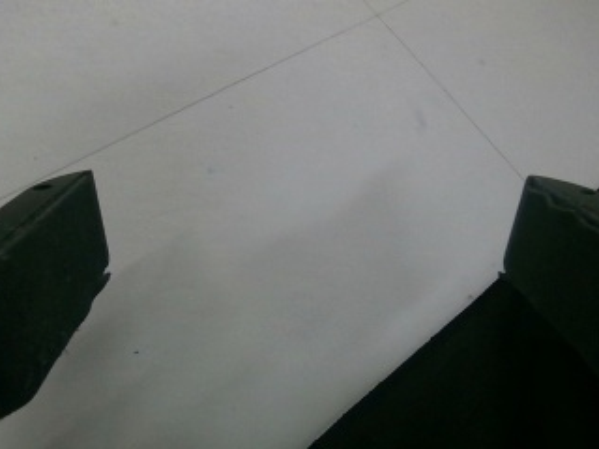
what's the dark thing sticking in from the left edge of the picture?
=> it's one of the gripper's fingers.
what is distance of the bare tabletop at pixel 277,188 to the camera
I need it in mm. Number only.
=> 139
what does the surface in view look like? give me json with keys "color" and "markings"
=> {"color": "white or light grey", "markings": "thin dark straight lines and a few small specks"}
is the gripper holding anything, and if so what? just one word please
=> nothing
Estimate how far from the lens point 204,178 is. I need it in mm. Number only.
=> 135
